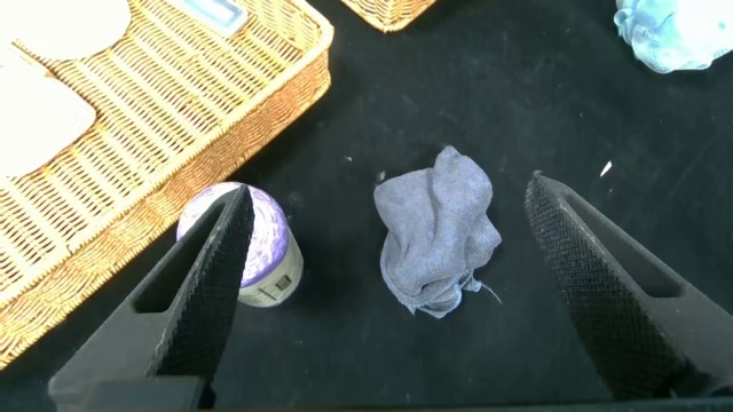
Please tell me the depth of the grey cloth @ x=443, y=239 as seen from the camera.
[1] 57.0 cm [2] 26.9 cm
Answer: [2] 26.9 cm
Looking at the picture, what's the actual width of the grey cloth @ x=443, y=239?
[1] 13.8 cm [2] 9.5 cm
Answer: [2] 9.5 cm
